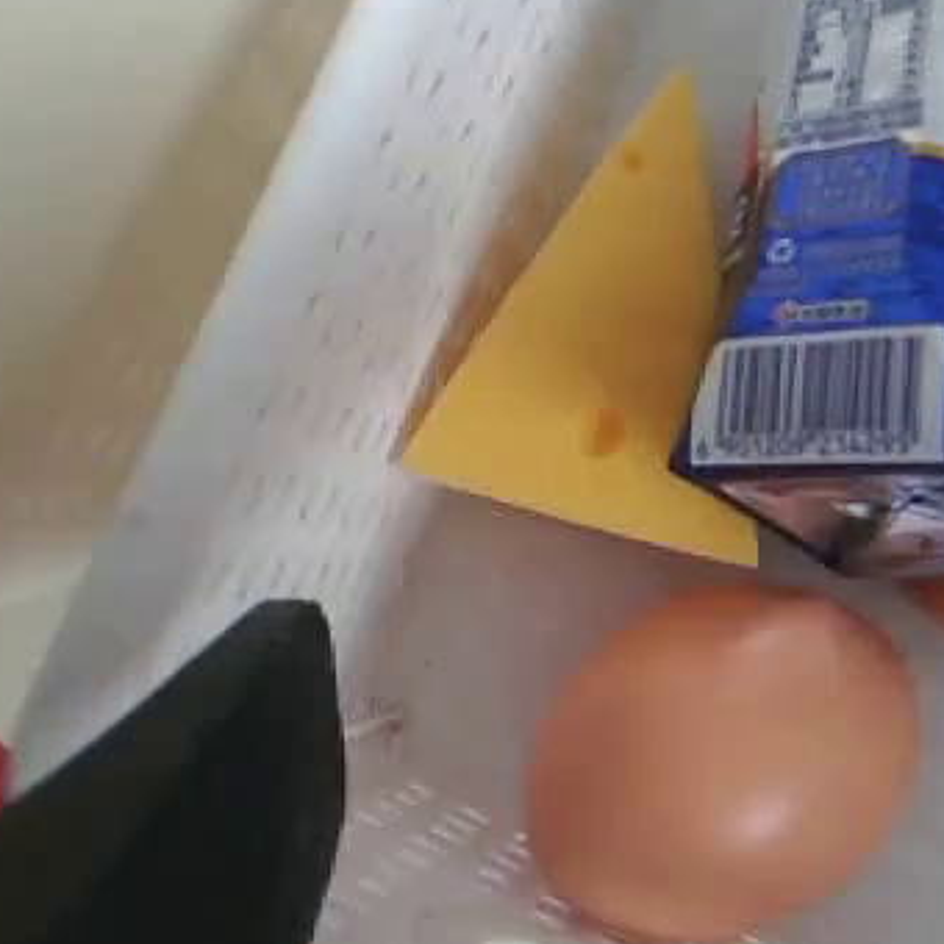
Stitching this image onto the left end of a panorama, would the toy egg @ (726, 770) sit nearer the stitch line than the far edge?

yes

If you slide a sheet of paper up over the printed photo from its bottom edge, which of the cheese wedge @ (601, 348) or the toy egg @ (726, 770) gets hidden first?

the toy egg

